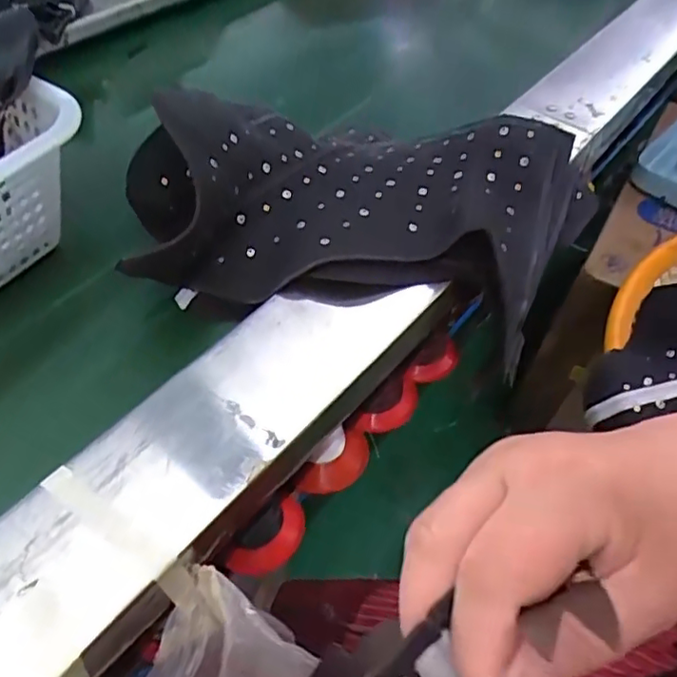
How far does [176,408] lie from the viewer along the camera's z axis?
0.38 m

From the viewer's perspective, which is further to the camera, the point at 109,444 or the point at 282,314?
the point at 282,314

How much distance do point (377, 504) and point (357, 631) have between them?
0.63 meters

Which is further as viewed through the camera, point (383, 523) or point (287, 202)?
point (383, 523)

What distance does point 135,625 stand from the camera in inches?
13.14

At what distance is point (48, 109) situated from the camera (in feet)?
1.36

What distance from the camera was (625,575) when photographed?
18.0 centimetres

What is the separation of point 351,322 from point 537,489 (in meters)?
0.27

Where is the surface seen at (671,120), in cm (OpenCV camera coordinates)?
(61.0, -39.9, 112.0)

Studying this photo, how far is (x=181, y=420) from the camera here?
369mm

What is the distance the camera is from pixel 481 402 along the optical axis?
110.2cm

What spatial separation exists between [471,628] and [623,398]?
1.341 ft

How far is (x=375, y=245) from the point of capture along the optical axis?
44.8cm

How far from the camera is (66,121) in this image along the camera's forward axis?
1.323ft

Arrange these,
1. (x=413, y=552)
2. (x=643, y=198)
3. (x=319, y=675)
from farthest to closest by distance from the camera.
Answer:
(x=643, y=198)
(x=319, y=675)
(x=413, y=552)

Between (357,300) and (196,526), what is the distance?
0.19 meters

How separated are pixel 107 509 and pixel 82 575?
0.04 m

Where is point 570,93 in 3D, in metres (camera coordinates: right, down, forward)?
(0.340, -0.358, 0.895)

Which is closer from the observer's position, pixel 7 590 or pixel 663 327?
pixel 7 590

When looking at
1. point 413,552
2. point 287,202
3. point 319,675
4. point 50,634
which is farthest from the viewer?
point 287,202

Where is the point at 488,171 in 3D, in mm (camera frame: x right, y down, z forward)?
(118, -132, 484)

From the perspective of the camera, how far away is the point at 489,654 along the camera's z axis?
0.562 feet

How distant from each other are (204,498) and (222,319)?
0.16m
